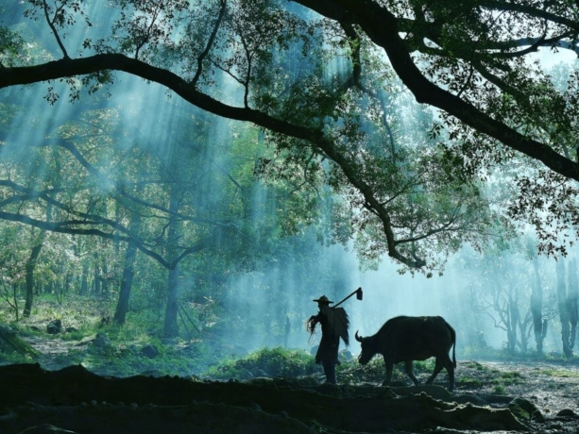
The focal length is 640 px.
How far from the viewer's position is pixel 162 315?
53.8m

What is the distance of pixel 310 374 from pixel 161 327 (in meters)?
23.8

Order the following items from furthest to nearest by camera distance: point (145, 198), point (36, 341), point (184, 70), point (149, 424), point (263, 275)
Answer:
point (263, 275)
point (145, 198)
point (36, 341)
point (184, 70)
point (149, 424)

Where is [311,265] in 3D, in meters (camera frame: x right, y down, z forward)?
(1.82, 4.08, 53.55)

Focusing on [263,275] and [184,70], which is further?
[263,275]

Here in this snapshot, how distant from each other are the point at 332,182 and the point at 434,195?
4.97m

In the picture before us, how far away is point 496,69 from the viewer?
13873mm

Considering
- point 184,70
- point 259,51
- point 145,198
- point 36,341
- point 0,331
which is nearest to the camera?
point 259,51

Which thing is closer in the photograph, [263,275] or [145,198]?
[145,198]

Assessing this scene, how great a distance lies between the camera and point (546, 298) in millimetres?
78397

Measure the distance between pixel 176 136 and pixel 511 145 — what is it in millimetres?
27915

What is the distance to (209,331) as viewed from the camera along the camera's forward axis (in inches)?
2117

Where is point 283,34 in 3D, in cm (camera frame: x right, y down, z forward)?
(-15, -487, 1698)

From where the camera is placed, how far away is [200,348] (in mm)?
38634

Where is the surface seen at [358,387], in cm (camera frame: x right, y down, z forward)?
(154, 382, 1429)

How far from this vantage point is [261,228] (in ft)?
121

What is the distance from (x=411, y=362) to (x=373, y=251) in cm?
410

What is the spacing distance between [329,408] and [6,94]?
2709cm

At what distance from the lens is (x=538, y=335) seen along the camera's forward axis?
170 feet

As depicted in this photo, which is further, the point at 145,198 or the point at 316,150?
the point at 145,198

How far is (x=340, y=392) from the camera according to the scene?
1294 cm

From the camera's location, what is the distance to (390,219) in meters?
17.9

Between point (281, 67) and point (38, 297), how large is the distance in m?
38.3
